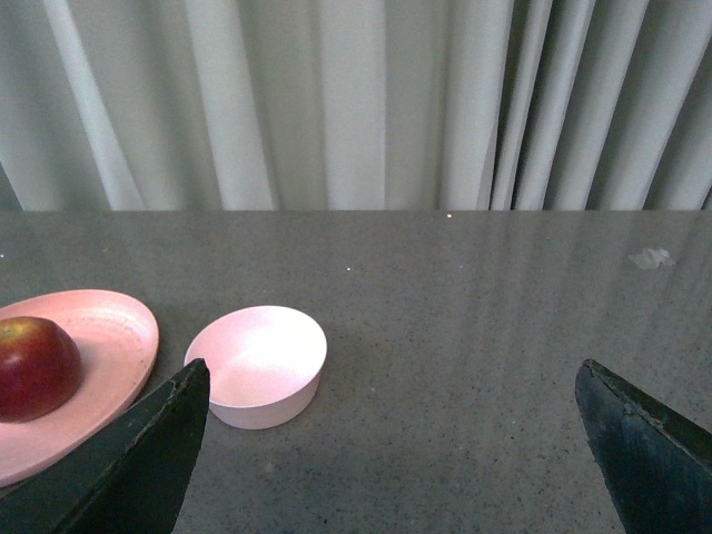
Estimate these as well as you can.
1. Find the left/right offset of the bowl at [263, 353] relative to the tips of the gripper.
10.0 centimetres to the left
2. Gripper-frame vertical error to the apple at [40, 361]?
17.1 centimetres down
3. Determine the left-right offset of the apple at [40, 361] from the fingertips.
26.5 centimetres to the left
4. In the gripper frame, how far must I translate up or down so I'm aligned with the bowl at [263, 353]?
21.6 centimetres down
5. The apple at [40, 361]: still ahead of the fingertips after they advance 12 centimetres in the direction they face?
Yes
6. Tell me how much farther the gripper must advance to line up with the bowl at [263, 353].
25.9 centimetres
